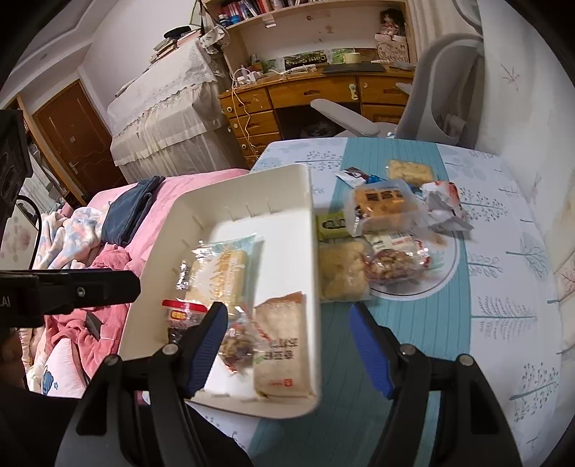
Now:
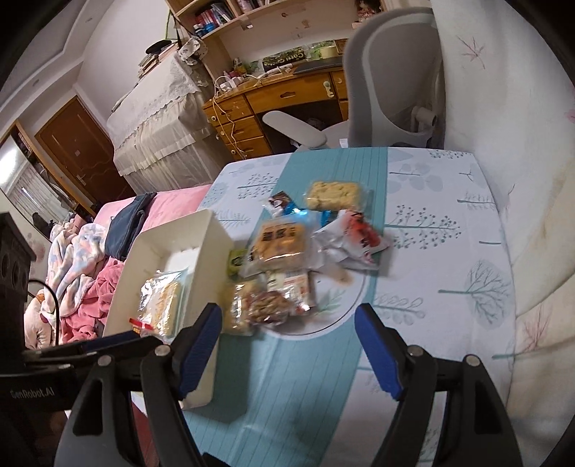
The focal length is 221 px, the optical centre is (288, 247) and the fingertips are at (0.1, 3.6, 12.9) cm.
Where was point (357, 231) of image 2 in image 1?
[456, 196]
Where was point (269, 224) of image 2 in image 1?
[366, 187]
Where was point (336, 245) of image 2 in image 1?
[447, 204]
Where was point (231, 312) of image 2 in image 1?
[341, 275]
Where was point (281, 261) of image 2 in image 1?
[387, 222]
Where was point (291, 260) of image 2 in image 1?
[398, 221]
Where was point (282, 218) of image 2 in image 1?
[376, 184]
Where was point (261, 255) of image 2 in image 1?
[370, 214]
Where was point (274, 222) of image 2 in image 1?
[369, 186]
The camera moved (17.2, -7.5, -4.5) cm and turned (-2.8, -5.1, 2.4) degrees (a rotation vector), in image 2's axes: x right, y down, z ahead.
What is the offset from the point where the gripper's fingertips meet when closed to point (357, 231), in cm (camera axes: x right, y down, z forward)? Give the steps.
Match in image 1: (456, 196)
Lens distortion: too large to triangulate
Estimated depth ~ 26.1 cm
Right of the camera ~ 8.5 cm
Down from the camera ~ -2.0 cm
Offset = (right, down, depth) - fingertips = (8.5, -2.0, 26.1) - (0.1, 3.6, 12.9) = (8.4, -5.6, 13.2) cm
If I closed now, would that point be between the fingertips? no
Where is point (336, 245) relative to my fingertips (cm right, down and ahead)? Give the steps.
Match in image 1: (447, 204)
Lens distortion: too large to triangulate
Estimated depth ~ 26.3 cm
Right of the camera ~ 5.9 cm
Down from the camera ~ -0.3 cm
Offset = (right, down, depth) - fingertips = (5.9, -0.3, 26.3) - (0.1, 3.6, 12.9) = (5.8, -3.9, 13.4) cm
If I closed now, would that point be between the fingertips? no
